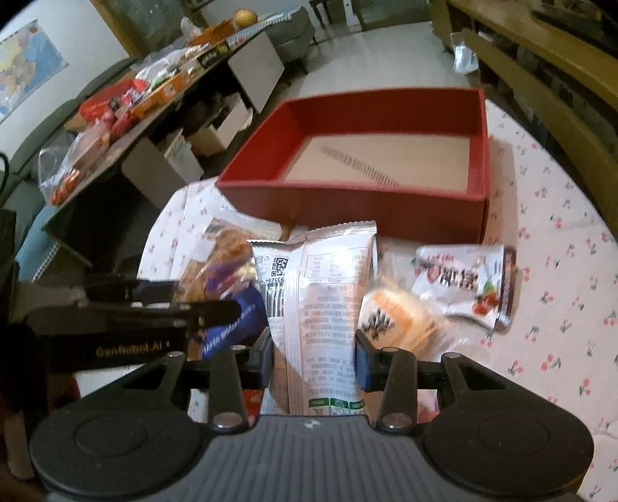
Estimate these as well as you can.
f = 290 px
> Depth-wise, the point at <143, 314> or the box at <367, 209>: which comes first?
The point at <143, 314>.
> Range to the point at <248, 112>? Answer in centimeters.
96.0 cm.
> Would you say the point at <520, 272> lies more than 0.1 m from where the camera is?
Yes.
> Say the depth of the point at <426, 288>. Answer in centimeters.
21.9 cm.
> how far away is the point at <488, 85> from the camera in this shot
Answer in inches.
22.9 in.
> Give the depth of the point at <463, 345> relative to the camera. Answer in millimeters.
192 mm.
